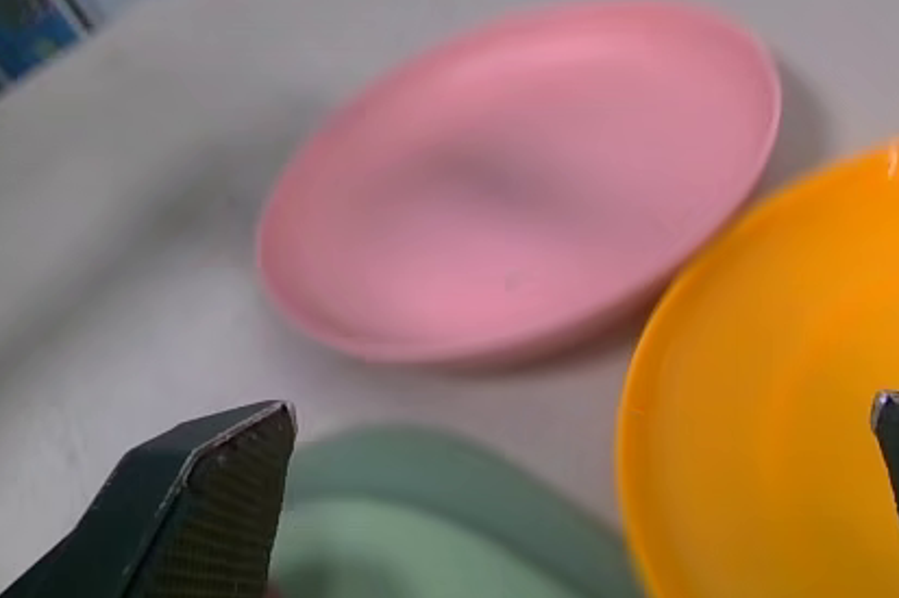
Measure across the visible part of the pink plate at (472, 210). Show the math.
Physical span: about 18.1 cm
Edge pixels: (281, 306), (772, 61)
Apparent span = sqrt((772 - 281)^2 + (306 - 61)^2) = 549 px
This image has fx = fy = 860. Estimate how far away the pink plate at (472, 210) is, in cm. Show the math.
Depth = focal length * physical span / apparent span = 860 * 18.1 / 549 = 28.4 cm
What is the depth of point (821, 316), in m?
0.225
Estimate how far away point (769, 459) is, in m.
0.205
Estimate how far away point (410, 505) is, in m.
0.232
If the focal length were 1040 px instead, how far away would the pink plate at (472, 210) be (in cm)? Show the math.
Depth = focal length * physical span / apparent span = 1040 * 18.1 / 549 = 34.3 cm
